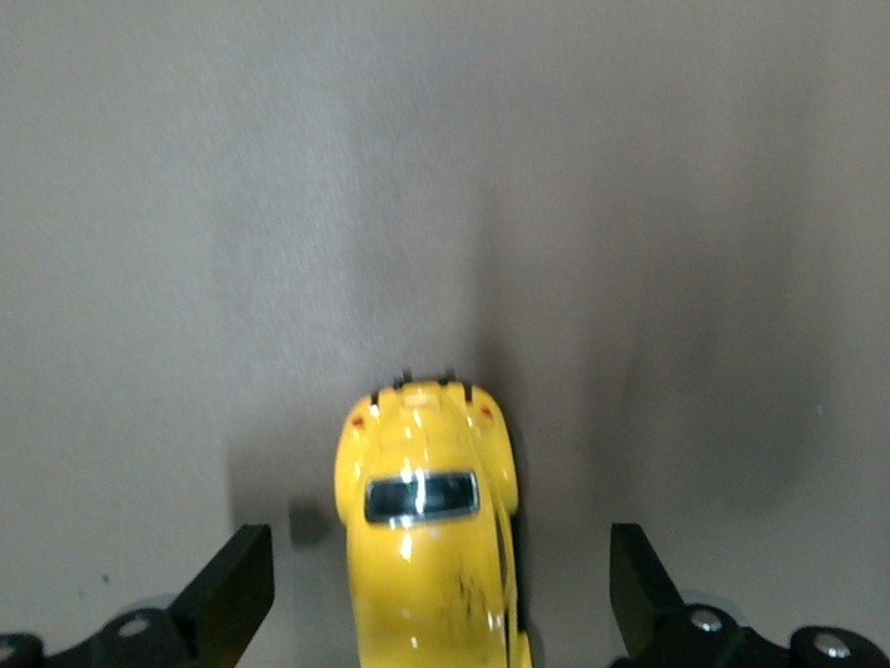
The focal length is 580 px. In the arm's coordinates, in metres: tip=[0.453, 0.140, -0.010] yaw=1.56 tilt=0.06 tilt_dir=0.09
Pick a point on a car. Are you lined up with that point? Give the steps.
Car: at (432, 526)
Spot straight below the gripper: (443, 535)
Gap right in the picture: about 0.000 m
Gap up in the picture: about 0.021 m
Picture right, in the arm's axes = (cos(yaw), sin(yaw)) = (cos(1.56), sin(1.56)) = (0.011, 1.000)
Picture up, in the arm's axes = (-sin(yaw), cos(yaw)) = (-1.000, 0.011)
Move = gap right * picture right + gap up * picture up = 0.000 * (0.011, 1.000) + 0.021 * (-1.000, 0.011) = (-0.021, 0.000) m
Goal = tip + move = (0.453, 0.140) + (-0.021, 0.000) = (0.432, 0.140) m
Length of the move = sqrt((-0.021)^2 + 0.000^2) = 0.021 m
Lined up (within 0.02 m)? 0.021 >= 0.02, so no
